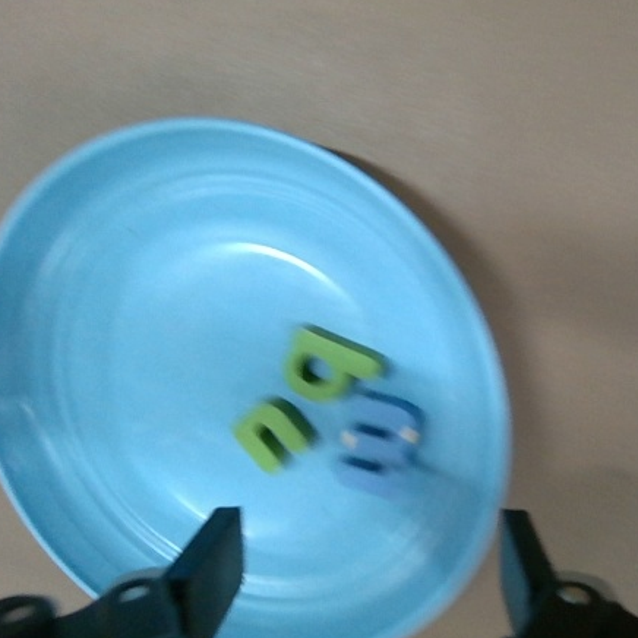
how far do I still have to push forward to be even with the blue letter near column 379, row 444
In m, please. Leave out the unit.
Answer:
0.037
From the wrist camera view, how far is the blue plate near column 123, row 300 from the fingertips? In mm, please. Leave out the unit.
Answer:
131
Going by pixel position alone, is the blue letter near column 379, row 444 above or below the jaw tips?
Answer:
Above
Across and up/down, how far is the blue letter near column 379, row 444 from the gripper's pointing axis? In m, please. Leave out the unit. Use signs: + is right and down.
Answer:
0.001, -0.021
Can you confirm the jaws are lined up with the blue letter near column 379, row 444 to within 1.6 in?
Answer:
Yes
